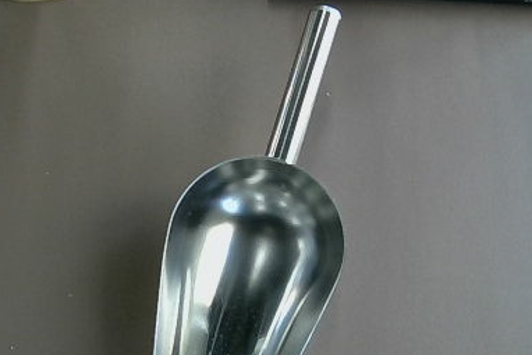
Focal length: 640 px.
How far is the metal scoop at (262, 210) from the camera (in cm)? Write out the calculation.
Physical size ≈ 8.7 cm
Edge pixels: (185, 191), (342, 230)
Size in the image = √((342 - 185)² + (230 - 191)²) = 162 px
Distance = focal length × physical size / size in the image = 640 × 8.7 / 162 = 34.4 cm
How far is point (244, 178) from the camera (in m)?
0.355
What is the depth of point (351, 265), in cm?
38.5
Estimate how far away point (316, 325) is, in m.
0.346
